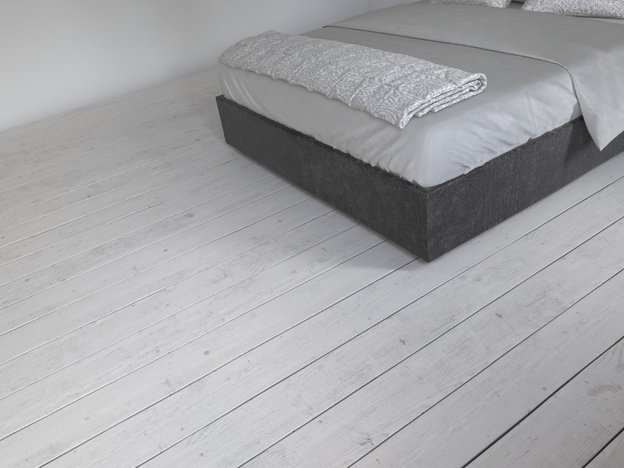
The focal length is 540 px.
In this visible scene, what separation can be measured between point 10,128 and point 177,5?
163cm

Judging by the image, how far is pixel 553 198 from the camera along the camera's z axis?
7.34ft

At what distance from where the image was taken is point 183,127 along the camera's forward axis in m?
3.57

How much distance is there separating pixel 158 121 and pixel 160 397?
2.54 meters

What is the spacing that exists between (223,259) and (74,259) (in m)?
0.68

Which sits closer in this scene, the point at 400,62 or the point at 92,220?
the point at 400,62

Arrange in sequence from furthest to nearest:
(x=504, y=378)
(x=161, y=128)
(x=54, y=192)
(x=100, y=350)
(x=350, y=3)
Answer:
(x=350, y=3) > (x=161, y=128) > (x=54, y=192) > (x=100, y=350) > (x=504, y=378)

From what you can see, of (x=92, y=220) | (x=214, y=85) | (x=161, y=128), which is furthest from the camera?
(x=214, y=85)

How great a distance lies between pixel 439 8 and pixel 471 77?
109 centimetres

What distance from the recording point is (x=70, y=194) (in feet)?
9.54

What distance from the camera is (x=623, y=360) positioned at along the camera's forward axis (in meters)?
1.49

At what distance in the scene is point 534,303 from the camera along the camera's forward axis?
1.73 meters

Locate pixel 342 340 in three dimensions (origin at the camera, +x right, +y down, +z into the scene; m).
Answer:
(0.10, 0.34, 1.70)

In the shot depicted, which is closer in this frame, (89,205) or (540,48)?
(540,48)

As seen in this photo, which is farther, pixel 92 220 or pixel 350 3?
pixel 350 3

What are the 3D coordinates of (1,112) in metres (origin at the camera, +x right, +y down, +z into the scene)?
(-2.32, -0.89, 4.03)

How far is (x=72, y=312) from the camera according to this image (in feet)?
6.60

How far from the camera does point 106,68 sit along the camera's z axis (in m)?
4.32

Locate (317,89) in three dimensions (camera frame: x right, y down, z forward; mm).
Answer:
(20, -559, 2113)

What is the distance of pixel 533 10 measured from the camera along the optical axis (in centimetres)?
263

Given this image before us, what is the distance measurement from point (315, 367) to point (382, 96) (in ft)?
3.08

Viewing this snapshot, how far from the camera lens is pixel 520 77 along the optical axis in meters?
1.97

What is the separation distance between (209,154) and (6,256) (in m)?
1.18
